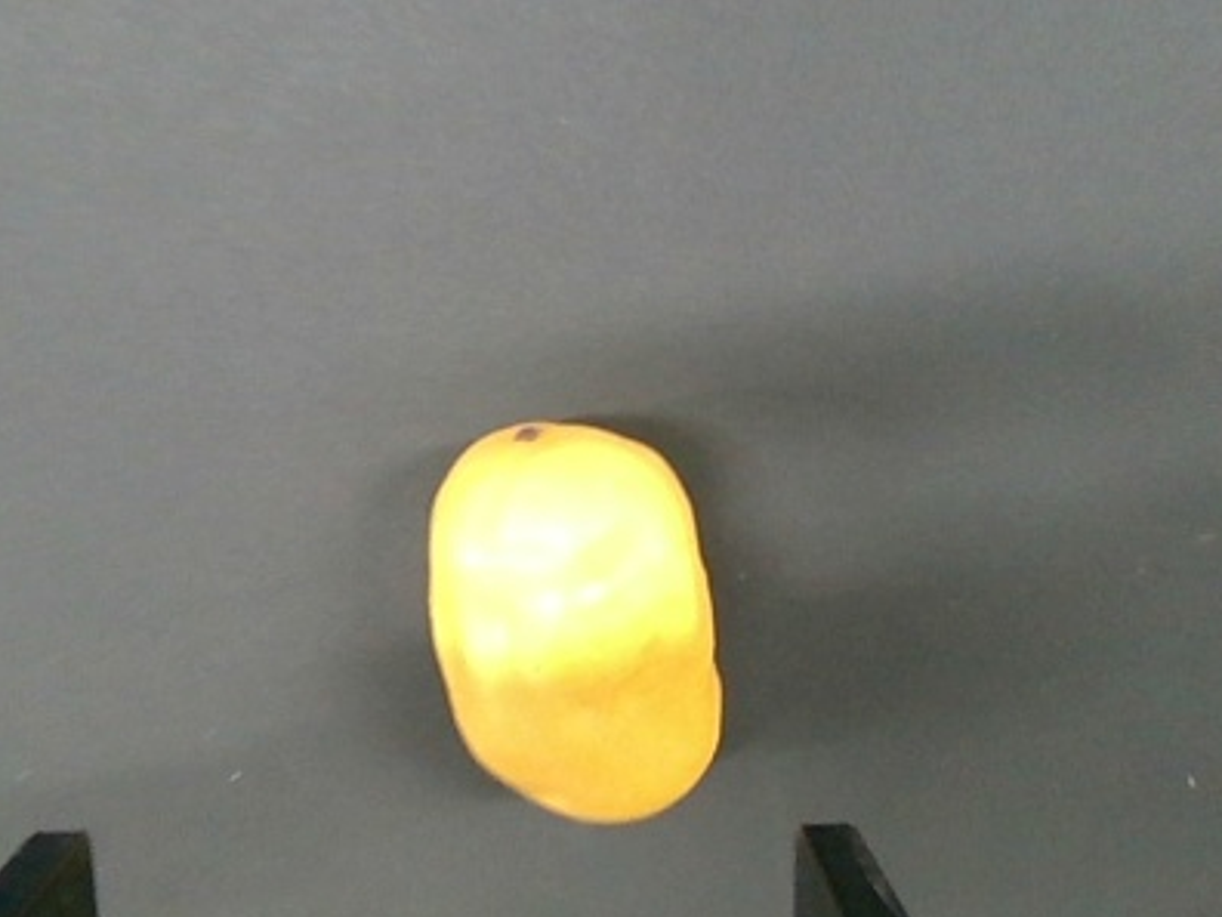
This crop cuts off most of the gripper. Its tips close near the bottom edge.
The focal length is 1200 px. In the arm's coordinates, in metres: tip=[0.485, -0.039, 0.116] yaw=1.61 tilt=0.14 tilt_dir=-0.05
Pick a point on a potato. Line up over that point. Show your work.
Potato: pixel (572, 619)
Where the gripper would land: (478, 674)
Error right in the picture ≈ 0.020 m
Error up in the picture ≈ 0.013 m
Picture right, in the arm's axes = (cos(yaw), sin(yaw)) = (cos(1.61), sin(1.61)) = (-0.039, 0.999)
Picture up, in the arm's axes = (-sin(yaw), cos(yaw)) = (-0.999, -0.039)
Move = error right · picture right + error up · picture up = 0.020 · (-0.039, 0.999) + 0.013 · (-0.999, -0.039) = (-0.014, 0.019) m
Goal = tip + move = (0.485, -0.039) + (-0.014, 0.019) = (0.471, -0.020) m
Distance to move = √((-0.014)² + 0.019²) = 0.024 m
Lined up already (within 0.02 m)? 0.024 ≥ 0.02, so no
